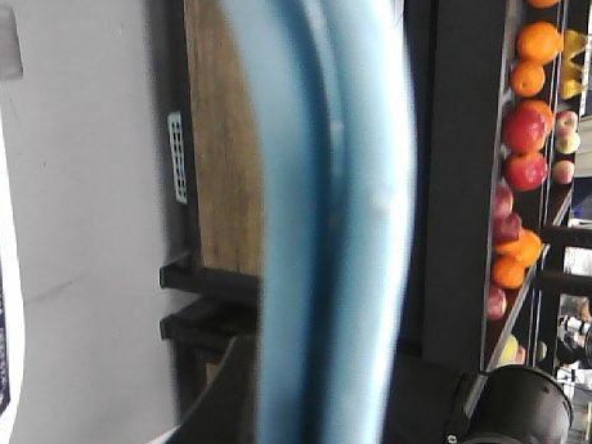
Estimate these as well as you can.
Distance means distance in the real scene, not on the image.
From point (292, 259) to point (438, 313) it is 101.0 centimeters.
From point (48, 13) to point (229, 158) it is 44.1 centimeters.
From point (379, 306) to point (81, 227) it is 125.6 centimeters.
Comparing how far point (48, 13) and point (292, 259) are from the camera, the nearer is point (292, 259).
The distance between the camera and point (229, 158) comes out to 134.6 centimeters.
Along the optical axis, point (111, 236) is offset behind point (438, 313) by 29.7 centimeters.
